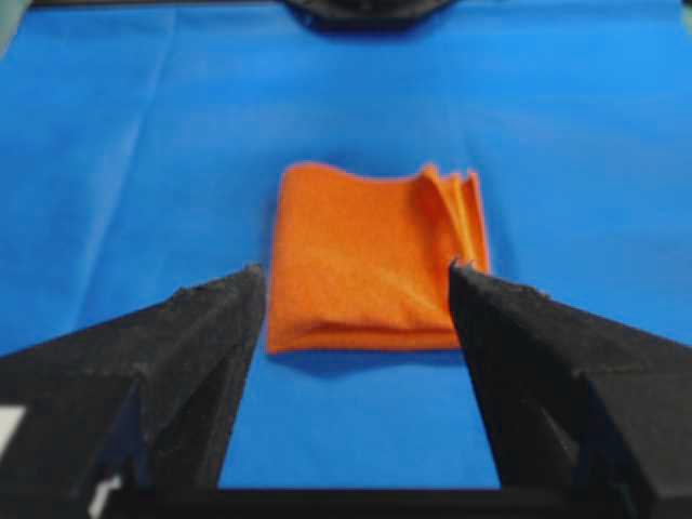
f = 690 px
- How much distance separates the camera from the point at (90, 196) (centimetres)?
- It's about 54.3 centimetres away.
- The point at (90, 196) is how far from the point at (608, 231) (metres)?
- They're about 0.395 metres apart.
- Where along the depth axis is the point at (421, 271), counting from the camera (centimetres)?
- About 46.2 centimetres.
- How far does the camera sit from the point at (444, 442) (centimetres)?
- I'd estimate 39.0 centimetres.
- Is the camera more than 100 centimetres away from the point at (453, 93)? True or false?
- False.
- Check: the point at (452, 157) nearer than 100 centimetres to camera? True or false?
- True.
